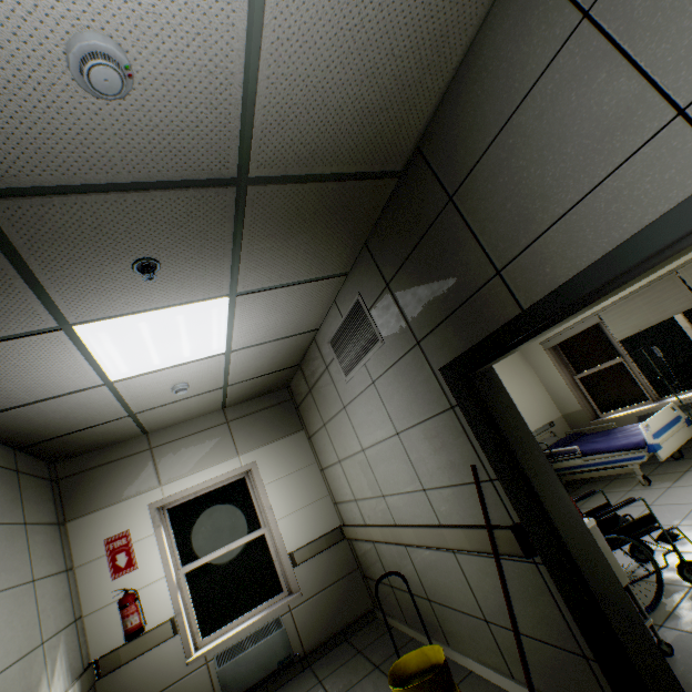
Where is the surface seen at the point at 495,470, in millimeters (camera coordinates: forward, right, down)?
(2108, 886, 742)

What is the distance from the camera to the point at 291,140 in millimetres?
1631

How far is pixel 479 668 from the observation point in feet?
9.21

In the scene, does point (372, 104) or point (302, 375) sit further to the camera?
point (302, 375)

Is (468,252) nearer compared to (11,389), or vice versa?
(468,252)

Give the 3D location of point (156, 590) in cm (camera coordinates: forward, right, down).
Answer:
(402, -216, 279)

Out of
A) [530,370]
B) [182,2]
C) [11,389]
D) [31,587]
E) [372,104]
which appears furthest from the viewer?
[530,370]

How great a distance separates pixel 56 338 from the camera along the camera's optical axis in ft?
7.14

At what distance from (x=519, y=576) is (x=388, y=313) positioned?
6.22 feet

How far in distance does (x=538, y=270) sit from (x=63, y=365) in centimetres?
300

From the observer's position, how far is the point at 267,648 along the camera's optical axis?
4.01m

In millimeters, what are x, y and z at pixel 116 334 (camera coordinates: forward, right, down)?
(2401, -1556, -78)

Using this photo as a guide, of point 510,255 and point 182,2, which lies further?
point 510,255

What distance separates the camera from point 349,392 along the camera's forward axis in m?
3.63

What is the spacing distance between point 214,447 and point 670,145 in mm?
5097

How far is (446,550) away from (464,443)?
112cm

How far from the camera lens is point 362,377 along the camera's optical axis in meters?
3.32

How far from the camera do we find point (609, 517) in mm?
3363

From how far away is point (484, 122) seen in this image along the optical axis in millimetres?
1645

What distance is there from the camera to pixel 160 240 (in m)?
1.83

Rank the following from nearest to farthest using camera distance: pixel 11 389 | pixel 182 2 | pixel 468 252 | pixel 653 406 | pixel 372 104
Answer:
pixel 182 2, pixel 372 104, pixel 468 252, pixel 11 389, pixel 653 406

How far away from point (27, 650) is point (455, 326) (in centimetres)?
394

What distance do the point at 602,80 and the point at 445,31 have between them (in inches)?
25.9
